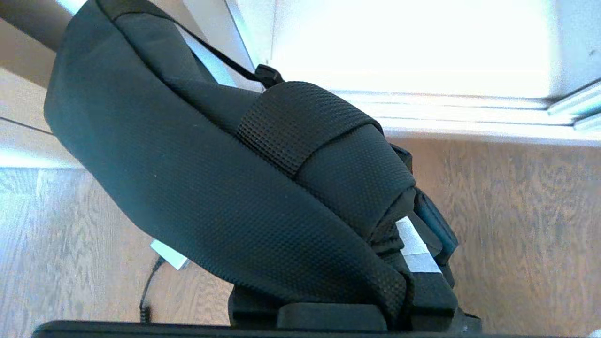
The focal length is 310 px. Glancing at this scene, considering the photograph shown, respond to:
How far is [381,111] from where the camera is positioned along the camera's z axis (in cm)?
80.6

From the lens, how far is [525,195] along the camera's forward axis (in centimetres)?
82.4

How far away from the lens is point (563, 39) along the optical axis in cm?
79.6

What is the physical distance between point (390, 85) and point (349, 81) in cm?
11.0

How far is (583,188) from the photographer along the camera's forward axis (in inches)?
32.17

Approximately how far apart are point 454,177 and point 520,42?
39.7cm

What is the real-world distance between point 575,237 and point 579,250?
1.35 inches

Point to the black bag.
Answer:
(197,173)

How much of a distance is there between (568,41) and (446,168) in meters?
0.44

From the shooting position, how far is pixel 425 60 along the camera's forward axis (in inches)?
32.13

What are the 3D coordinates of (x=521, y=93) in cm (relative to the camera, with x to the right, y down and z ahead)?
(57.8, -20.6, 79.3)

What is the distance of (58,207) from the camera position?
90.4cm

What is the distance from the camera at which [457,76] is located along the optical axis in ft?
2.64

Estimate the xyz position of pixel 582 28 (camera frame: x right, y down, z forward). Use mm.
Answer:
(683, -346, 737)

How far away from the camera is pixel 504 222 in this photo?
0.82 metres
